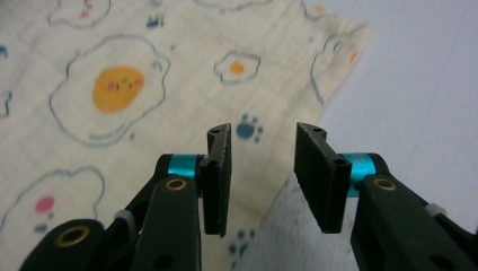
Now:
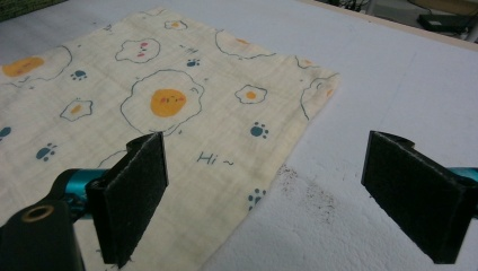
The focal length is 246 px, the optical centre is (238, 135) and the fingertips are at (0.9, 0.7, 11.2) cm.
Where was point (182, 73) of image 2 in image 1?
[139, 41]
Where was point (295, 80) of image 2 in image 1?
[302, 40]
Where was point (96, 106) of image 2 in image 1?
[16, 101]
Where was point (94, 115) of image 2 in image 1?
[13, 117]
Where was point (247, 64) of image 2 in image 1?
[232, 20]
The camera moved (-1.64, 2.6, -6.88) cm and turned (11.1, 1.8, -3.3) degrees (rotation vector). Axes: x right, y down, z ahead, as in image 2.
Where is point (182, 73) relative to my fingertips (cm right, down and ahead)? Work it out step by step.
Same point in image 1: (139, 41)
Lens distortion: small
Corrected for the turn = (139, 41) rotated by (-11.1, -1.8, 3.3) degrees = (140, 86)
Disparity in x = 140 - 182 = -42 px
Pixels from centre = 140 - 238 = -98 px
Depth = (focal length * move right - pixels from centre * move ahead) / disparity = (246 * (-1.64) - (-98) * (-6.88)) / (-42) = (-403.44 - 674.24) / (-42) = -1077.68 / (-42) = 25.7 cm
Right of the camera = (x - centre x) * depth / focal length = (182 - 238) * 25.7 / 246 = -5.9 cm
Down from the camera = (y - centre y) * depth / focal length = (73 - 135) * 25.7 / 246 = -6.5 cm
Offset = (right, down, depth) - fingertips = (-5.9, -6.5, 25.7) - (0.9, 0.7, 11.2) = (-6.8, -7.2, 14.5) cm
Would the fingertips close on that exact spot? no
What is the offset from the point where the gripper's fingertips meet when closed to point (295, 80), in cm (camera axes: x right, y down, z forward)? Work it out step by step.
Same point in image 1: (302, 40)
Lens distortion: small
Corrected for the turn = (302, 40) rotated by (-11.1, -1.8, 3.3) degrees = (294, 95)
Disparity in y = 95 - 80 = 15 px
Pixels from centre = 95 - 135 = -40 px
Depth = (focal length * move down - pixels from centre * move ahead) / disparity = (246 * 2.6 - (-40) * (-6.88)) / 15 = (639.6 - 275.2) / 15 = 364.4 / 15 = 24.3 cm
Right of the camera = (x - centre x) * depth / focal length = (295 - 238) * 24.3 / 246 = 5.6 cm
Down from the camera = (y - centre y) * depth / focal length = (80 - 135) * 24.3 / 246 = -5.4 cm
Offset = (right, down, depth) - fingertips = (5.6, -5.4, 24.3) - (0.9, 0.7, 11.2) = (4.7, -6.1, 13.1) cm
Would the fingertips close on that exact spot? no
